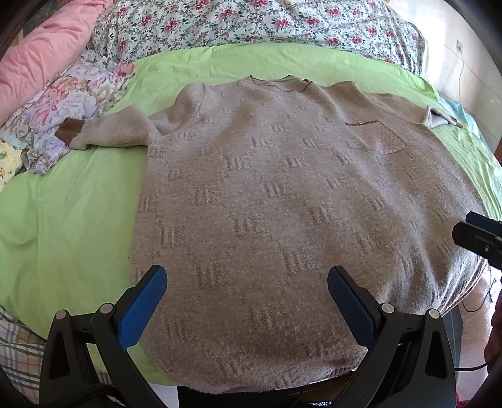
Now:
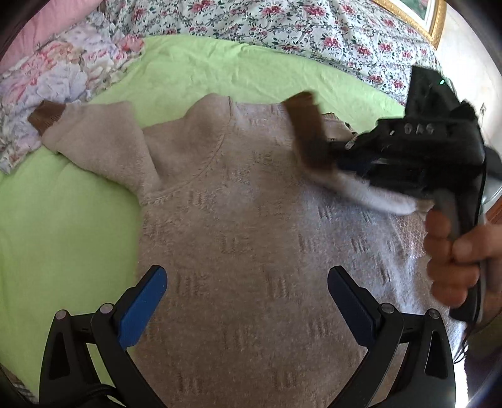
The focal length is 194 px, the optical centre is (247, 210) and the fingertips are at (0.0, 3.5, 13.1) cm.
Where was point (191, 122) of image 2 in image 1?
[178, 103]
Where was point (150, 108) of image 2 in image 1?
[150, 105]
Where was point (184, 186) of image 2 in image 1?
[175, 132]
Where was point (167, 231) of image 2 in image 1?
[164, 151]
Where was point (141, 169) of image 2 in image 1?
[147, 129]
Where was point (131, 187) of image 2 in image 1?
[142, 139]
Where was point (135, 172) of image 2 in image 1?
[144, 131]
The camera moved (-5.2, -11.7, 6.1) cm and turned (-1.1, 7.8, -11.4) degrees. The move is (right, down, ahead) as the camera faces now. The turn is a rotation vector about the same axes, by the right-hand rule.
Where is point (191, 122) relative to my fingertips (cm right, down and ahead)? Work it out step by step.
In image 1: (178, 103)
Lens distortion: too large to triangulate
Estimated depth ≈ 21.9 cm
Right of the camera ≈ -7.0 cm
Down from the camera ≈ -11.0 cm
Offset = (right, down, depth) − fingertips = (-7.0, -11.0, 21.9) − (0.0, 3.5, 13.1) = (-7.0, -14.5, 8.8) cm
Between the fingers? no
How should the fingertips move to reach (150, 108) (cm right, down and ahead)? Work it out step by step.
In image 1: (150, 105)
Lens distortion: too large to triangulate
Estimated depth ≈ 24.0 cm
Right of the camera ≈ -14.8 cm
Down from the camera ≈ -15.6 cm
Offset = (right, down, depth) − fingertips = (-14.8, -15.6, 24.0) − (0.0, 3.5, 13.1) = (-14.8, -19.1, 10.9) cm
Between the fingers? no
